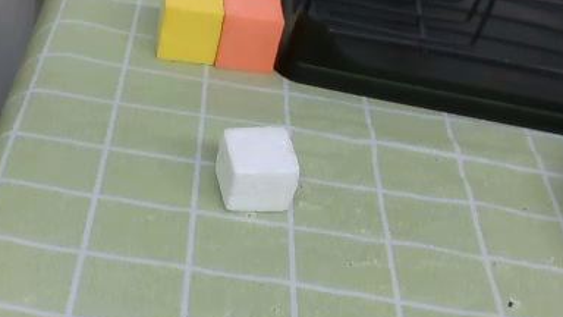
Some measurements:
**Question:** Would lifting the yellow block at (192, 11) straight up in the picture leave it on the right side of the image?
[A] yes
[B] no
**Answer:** [B] no

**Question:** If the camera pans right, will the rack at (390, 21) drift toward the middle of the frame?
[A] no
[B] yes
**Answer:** [B] yes

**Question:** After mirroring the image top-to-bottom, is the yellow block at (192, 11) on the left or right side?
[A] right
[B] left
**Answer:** [B] left

